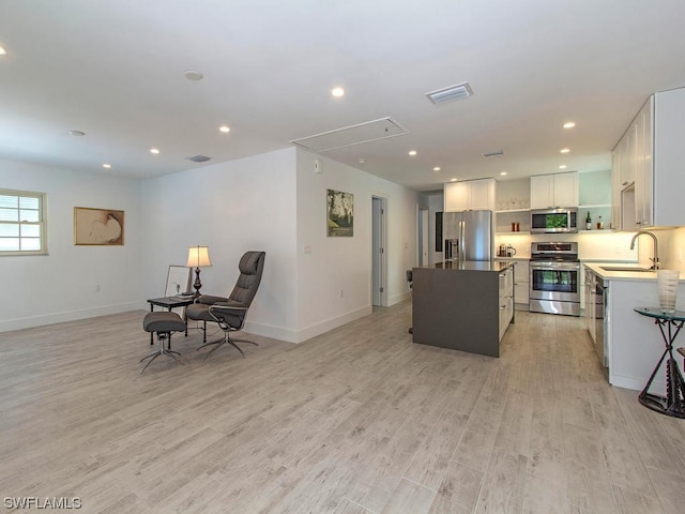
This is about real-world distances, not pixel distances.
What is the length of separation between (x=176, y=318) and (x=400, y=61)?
10.9 feet

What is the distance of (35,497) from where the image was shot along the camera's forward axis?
1.65 metres

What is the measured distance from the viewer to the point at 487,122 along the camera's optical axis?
3318 mm

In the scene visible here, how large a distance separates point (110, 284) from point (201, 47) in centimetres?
575

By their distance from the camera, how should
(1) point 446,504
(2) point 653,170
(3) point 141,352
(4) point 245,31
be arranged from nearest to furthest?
(1) point 446,504, (4) point 245,31, (2) point 653,170, (3) point 141,352

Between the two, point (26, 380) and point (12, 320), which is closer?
point (26, 380)

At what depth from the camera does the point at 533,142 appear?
4020 mm

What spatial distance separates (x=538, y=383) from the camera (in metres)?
2.94

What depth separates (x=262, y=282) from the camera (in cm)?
454

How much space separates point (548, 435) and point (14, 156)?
7296 millimetres

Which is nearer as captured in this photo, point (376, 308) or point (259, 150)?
point (259, 150)

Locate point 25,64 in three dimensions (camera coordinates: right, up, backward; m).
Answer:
(-2.25, 1.36, -2.26)

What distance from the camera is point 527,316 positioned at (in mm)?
5621

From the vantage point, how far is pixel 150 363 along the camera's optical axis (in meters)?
3.50

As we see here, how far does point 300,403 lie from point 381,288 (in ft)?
13.6

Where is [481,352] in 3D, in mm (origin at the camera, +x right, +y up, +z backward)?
(1607, -1111, -3688)

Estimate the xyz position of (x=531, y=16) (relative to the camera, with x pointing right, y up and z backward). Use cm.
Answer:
(107, 136, -180)

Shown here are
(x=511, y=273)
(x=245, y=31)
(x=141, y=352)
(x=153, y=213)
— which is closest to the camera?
(x=245, y=31)

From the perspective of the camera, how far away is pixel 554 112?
3.10 meters

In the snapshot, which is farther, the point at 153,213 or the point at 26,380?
the point at 153,213

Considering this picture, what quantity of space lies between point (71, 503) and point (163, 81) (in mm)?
2769

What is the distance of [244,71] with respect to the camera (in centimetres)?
235

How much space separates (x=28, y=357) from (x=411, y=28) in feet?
17.0
